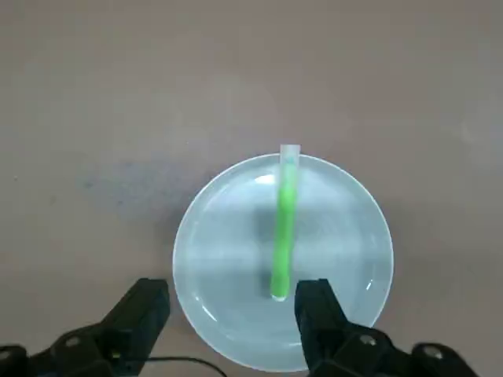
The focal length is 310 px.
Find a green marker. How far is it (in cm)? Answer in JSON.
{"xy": [282, 228], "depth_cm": 25.6}
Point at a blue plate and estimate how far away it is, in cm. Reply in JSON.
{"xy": [212, 236], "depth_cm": 26.2}
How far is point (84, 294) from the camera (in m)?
0.27
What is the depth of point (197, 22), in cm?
26.2
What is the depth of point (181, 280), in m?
0.26
